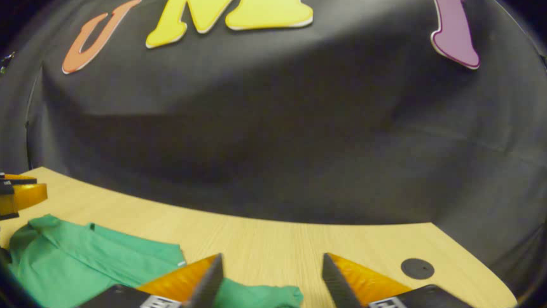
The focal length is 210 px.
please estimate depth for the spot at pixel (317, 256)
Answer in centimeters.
~22.8 cm
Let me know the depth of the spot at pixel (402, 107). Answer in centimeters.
~26.7 cm
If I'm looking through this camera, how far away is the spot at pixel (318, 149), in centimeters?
~30.5 cm
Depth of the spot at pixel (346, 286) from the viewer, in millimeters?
~85 mm
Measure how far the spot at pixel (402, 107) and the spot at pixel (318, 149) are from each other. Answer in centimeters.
~15.9 cm
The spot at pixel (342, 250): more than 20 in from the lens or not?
no
